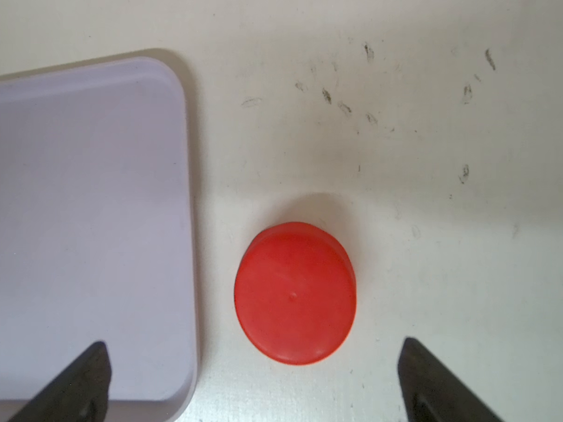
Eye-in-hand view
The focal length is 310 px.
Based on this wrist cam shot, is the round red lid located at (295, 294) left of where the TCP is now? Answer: No
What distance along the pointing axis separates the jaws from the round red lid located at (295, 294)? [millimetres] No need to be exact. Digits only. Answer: 61
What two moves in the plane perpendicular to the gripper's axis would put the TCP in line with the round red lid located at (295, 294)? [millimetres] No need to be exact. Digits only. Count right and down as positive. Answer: [25, 35]
